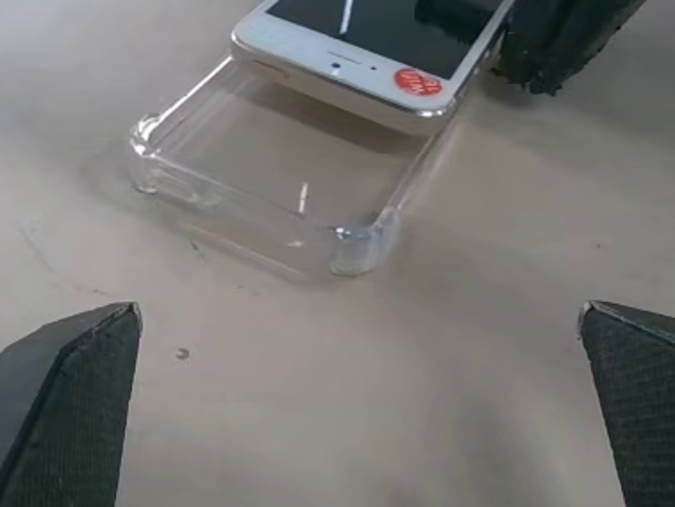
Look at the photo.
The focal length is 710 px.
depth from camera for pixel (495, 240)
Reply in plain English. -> It's 152 millimeters away.
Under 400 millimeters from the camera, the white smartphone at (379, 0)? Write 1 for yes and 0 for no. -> 1
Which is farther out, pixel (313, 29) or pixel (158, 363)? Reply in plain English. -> It's pixel (313, 29).
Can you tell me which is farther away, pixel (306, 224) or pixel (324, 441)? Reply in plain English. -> Pixel (306, 224) is the more distant one.
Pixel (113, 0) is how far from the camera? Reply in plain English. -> It's roughly 195 millimeters from the lens.
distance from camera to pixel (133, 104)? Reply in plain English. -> About 166 millimeters from the camera.
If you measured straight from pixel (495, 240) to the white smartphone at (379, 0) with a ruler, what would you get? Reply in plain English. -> Looks like 83 millimeters.
